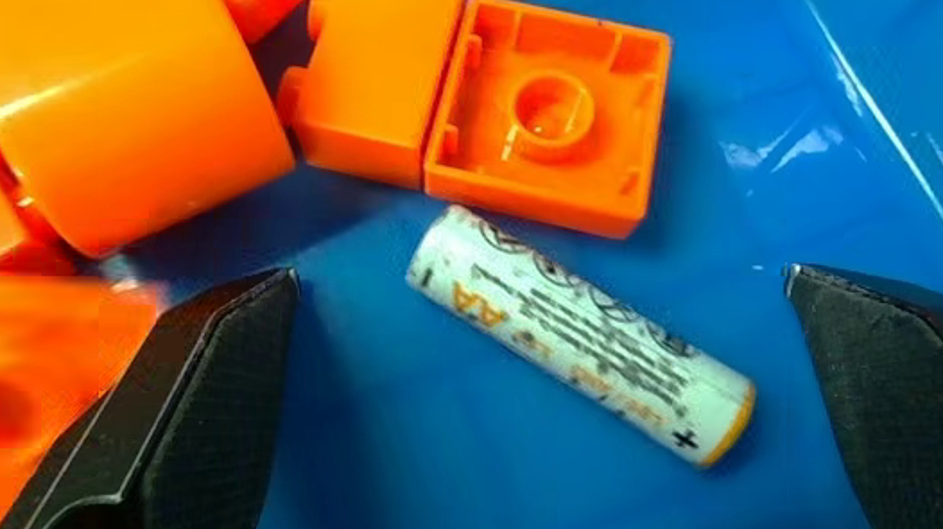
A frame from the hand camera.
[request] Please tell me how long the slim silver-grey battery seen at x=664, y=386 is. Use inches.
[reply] 1.9 in.
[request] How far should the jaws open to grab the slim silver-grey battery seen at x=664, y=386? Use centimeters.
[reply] 1.3 cm.
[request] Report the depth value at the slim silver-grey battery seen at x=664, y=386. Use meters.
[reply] 0.093 m.
